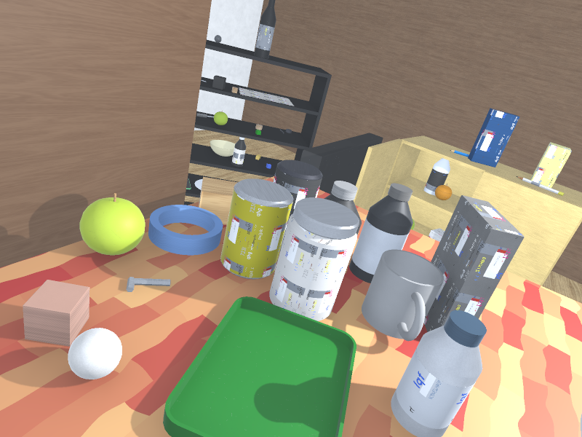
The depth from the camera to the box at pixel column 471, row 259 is 429 millimetres.
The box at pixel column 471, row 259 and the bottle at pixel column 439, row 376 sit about 153 millimetres from each other.
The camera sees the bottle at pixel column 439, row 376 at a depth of 325 millimetres.
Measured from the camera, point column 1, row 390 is 300 millimetres away.
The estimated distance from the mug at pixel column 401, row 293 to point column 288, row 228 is 147 millimetres.
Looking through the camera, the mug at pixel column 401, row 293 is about 444 millimetres away.
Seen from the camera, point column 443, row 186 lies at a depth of 1533 millimetres.
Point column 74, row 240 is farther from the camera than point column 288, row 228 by 399 millimetres.
